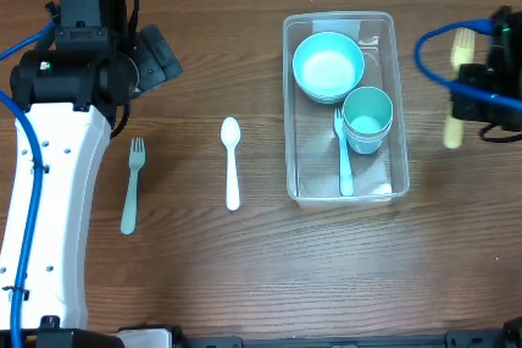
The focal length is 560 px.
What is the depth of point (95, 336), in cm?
41.9
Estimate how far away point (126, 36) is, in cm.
56.5
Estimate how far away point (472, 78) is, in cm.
64.4
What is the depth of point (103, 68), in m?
0.49
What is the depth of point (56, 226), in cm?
41.8
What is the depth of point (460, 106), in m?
0.65
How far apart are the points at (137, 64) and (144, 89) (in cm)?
3.1
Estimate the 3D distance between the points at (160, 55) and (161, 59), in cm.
0.5
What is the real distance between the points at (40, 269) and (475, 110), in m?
0.47
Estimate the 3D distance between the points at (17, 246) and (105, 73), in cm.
15.6
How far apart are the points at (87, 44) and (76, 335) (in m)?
0.27
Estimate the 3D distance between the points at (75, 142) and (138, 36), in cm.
23.7
